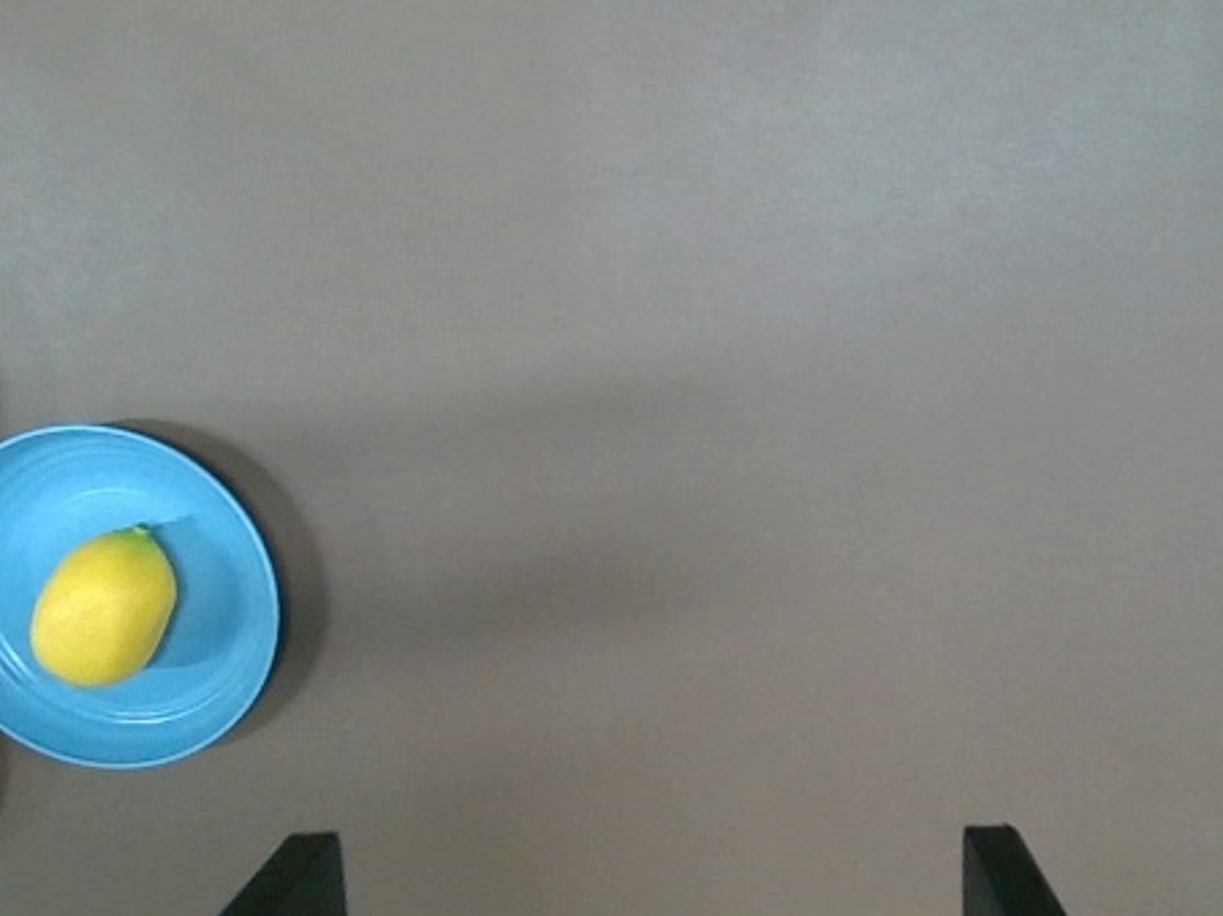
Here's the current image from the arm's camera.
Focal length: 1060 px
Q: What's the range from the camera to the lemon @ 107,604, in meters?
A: 0.54m
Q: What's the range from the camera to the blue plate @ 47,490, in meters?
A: 0.58m
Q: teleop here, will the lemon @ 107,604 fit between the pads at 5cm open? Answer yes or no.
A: no
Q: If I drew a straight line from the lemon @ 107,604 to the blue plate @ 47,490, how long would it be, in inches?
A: 4in
